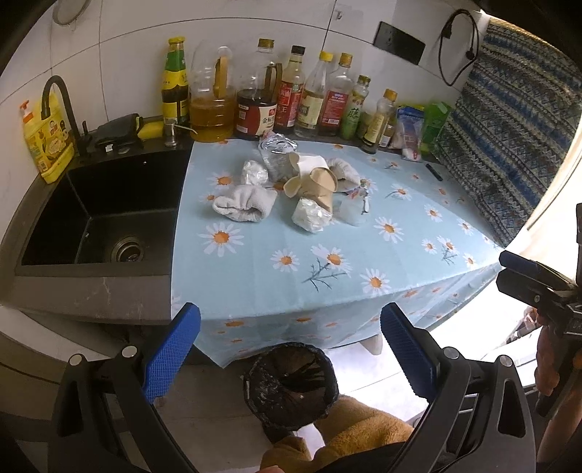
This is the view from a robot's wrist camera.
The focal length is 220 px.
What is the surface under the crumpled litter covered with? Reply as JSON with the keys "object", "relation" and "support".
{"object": "crumpled litter", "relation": "on", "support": "light blue floral tablecloth"}
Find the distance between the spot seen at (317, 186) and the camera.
Roughly 33 centimetres
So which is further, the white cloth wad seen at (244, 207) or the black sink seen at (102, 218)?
The black sink
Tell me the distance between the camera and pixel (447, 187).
Roughly 60 centimetres
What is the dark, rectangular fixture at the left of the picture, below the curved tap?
A black sink
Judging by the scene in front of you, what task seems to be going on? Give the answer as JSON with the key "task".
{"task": "clearing crumpled trash off the table into the bin"}
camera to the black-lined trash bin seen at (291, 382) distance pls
Roughly 62 centimetres
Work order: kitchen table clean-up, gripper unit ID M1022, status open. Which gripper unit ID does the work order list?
M1022
